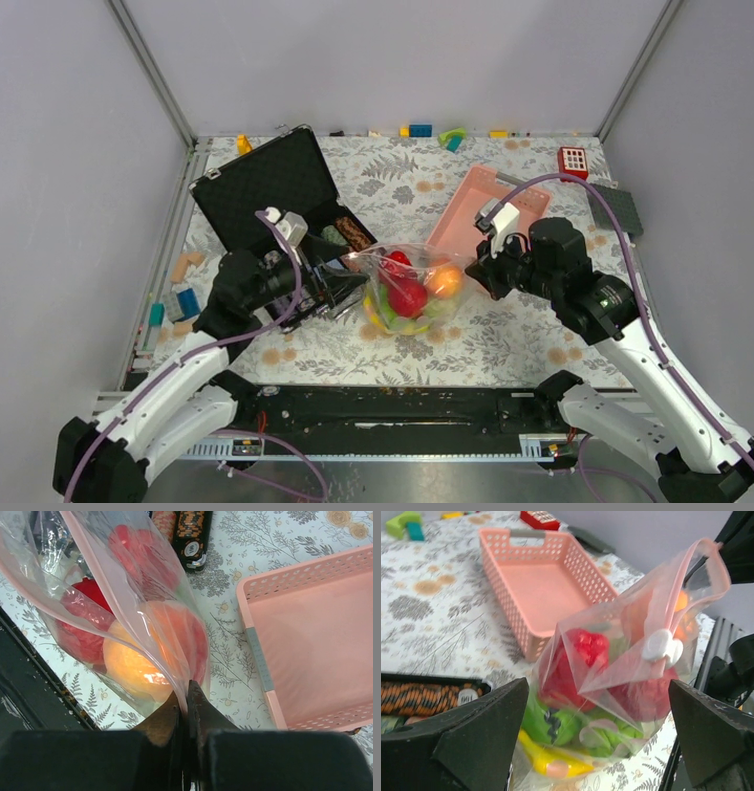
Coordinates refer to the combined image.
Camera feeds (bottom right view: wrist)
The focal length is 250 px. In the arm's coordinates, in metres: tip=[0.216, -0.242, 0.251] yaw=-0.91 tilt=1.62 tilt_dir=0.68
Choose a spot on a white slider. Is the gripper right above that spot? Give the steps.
White slider: pixel (662, 645)
Going straight down, the gripper lands at: (551, 766)
Gap right in the picture ≈ 0.024 m
Gap up in the picture ≈ 0.004 m
Picture right, in the arm's axes = (cos(yaw), sin(yaw)) = (cos(-0.91), sin(-0.91)) = (0.614, -0.790)
Picture up, in the arm's axes = (-sin(yaw), cos(yaw)) = (0.790, 0.614)
Move = gap right * picture right + gap up * picture up = 0.024 * (0.614, -0.790) + 0.004 * (0.790, 0.614) = (0.018, -0.017) m
New position = tip + move = (0.216, -0.242) + (0.018, -0.017) = (0.234, -0.259) m
Distance to move = sqrt(0.018^2 + (-0.017)^2) = 0.025 m
Lined up (within 0.02 m)? 0.025 >= 0.02, so no
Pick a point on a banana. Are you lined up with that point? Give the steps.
Banana: pixel (548, 758)
Going straight down, the gripper lands at: (551, 766)
Gap right in the picture ≈ -0.004 m
Gap up in the picture ≈ 0.006 m
Picture right, in the arm's axes = (cos(yaw), sin(yaw)) = (cos(-0.91), sin(-0.91)) = (0.614, -0.790)
Picture up, in the arm's axes = (-sin(yaw), cos(yaw)) = (0.790, 0.614)
Move = gap right * picture right + gap up * picture up = -0.004 * (0.614, -0.790) + 0.006 * (0.790, 0.614) = (0.002, 0.007) m
New position = tip + move = (0.216, -0.242) + (0.002, 0.007) = (0.218, -0.235) m
Distance to move = sqrt(0.002^2 + 0.007^2) = 0.007 m
Lined up (within 0.02 m)? 0.007 < 0.02, so yes
